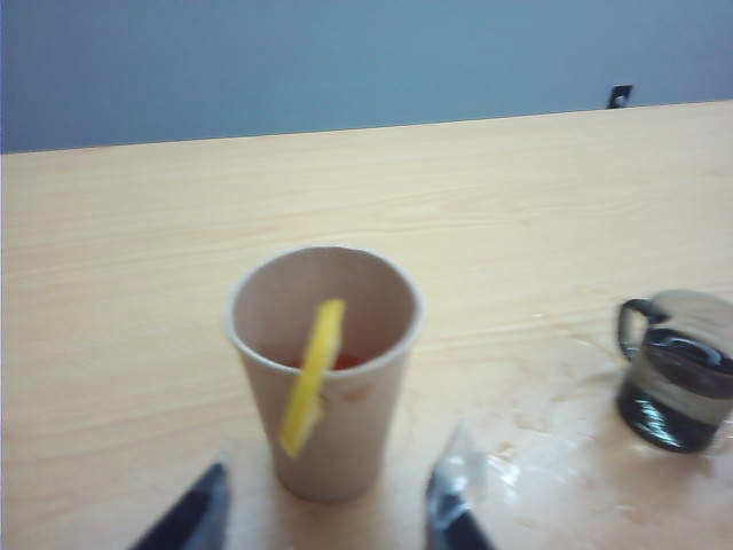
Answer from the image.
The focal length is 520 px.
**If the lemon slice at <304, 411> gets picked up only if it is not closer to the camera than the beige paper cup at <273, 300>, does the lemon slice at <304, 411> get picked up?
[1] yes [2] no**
2

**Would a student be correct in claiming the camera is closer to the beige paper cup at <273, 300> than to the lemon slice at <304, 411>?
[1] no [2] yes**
1

